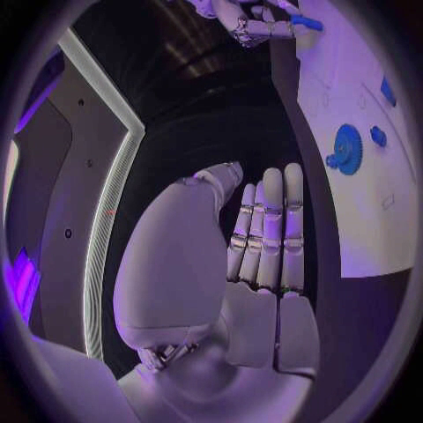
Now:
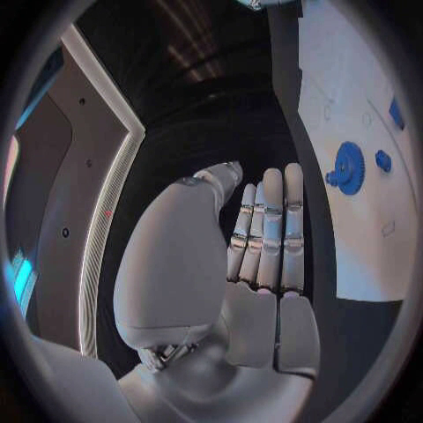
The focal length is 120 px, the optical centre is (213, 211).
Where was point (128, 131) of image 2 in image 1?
[127, 130]
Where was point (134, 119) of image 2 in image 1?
[134, 118]
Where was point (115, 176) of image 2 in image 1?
[115, 176]
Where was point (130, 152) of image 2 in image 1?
[131, 151]
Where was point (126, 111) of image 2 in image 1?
[125, 110]
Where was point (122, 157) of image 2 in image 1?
[122, 156]
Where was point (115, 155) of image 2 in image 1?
[116, 155]
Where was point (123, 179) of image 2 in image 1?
[124, 178]
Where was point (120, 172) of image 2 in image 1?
[121, 171]
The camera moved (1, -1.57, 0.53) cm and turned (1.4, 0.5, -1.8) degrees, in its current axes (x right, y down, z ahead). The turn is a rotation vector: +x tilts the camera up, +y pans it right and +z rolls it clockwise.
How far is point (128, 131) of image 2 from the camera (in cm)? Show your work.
Same point in image 1: (127, 130)
Lens distortion: too large to triangulate
Estimated depth ≈ 129.2 cm
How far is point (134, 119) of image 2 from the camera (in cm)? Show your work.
Same point in image 1: (134, 118)
Lens distortion: too large to triangulate
Estimated depth ≈ 131.1 cm
